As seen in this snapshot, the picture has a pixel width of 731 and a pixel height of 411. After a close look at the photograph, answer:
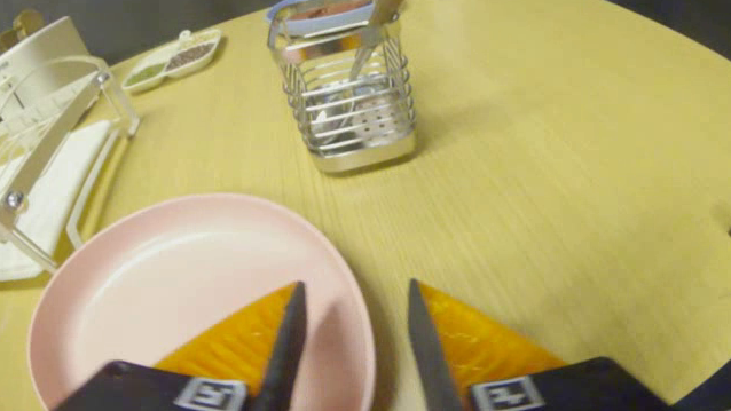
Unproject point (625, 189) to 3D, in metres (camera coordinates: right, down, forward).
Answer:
(0.157, -0.004, 0.189)

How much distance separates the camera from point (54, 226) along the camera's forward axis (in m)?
0.240

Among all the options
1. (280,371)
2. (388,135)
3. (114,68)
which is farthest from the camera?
(114,68)

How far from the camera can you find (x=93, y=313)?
0.645ft

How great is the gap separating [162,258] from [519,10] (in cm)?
47.6

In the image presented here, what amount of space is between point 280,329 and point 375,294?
7.6 cm

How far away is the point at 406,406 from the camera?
0.145 meters

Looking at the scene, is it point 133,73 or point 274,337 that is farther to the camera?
point 133,73

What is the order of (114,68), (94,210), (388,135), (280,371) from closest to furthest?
(280,371) → (388,135) → (94,210) → (114,68)

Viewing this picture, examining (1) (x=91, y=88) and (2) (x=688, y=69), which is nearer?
(2) (x=688, y=69)

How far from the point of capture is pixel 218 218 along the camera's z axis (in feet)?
0.724

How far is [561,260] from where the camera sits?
0.571ft

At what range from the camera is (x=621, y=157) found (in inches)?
8.02

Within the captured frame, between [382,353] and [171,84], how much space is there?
46.0 cm

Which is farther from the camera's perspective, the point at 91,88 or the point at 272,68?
the point at 272,68

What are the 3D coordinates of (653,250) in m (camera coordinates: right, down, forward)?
(0.155, 0.036, 0.160)

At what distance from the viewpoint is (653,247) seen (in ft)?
0.526

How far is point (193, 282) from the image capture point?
0.669 feet

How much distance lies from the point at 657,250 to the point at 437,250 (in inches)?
4.94

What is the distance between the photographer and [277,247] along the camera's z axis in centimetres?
20.8

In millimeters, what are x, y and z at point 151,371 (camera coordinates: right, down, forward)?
(-55, 53, 78)

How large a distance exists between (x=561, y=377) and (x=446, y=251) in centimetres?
12.1

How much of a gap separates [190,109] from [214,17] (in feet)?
1.636
